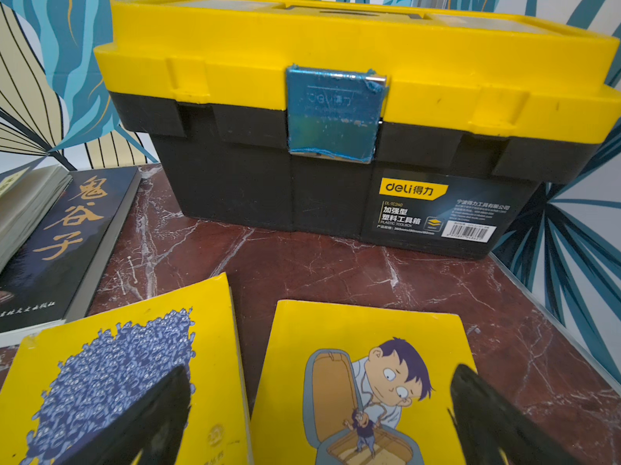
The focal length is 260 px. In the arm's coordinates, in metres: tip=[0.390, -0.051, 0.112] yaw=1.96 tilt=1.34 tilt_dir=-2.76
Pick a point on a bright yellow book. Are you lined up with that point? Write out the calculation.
Bright yellow book: pixel (91, 364)
Where the gripper would land if it went straight down: (314, 445)
Error right in the picture: about -0.150 m
Error up in the picture: about 0.039 m
Picture right, in the arm's axes = (cos(yaw), sin(yaw)) = (cos(1.96), sin(1.96)) = (-0.379, 0.925)
Picture up, in the arm's axes = (-sin(yaw), cos(yaw)) = (-0.925, -0.379)
Move = error right * picture right + error up * picture up = -0.150 * (-0.379, 0.925) + 0.039 * (-0.925, -0.379) = (0.021, -0.154) m
Goal = tip + move = (0.390, -0.051) + (0.021, -0.154) = (0.411, -0.205) m
Distance to move = sqrt(0.021^2 + (-0.154)^2) = 0.155 m
Lined up (within 0.02 m)? 0.155 >= 0.02, so no
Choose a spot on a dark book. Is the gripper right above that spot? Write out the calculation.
Dark book: pixel (42, 293)
Where the gripper would land if it went straight down: (314, 445)
Error right in the picture: about -0.217 m
Error up in the picture: about 0.086 m
Picture right, in the arm's axes = (cos(yaw), sin(yaw)) = (cos(1.96), sin(1.96)) = (-0.379, 0.925)
Picture up, in the arm's axes = (-sin(yaw), cos(yaw)) = (-0.925, -0.379)
Move = error right * picture right + error up * picture up = -0.217 * (-0.379, 0.925) + 0.086 * (-0.925, -0.379) = (0.003, -0.233) m
Goal = tip + move = (0.390, -0.051) + (0.003, -0.233) = (0.393, -0.284) m
Distance to move = sqrt(0.003^2 + (-0.233)^2) = 0.233 m
Lined up (within 0.02 m)? 0.233 >= 0.02, so no
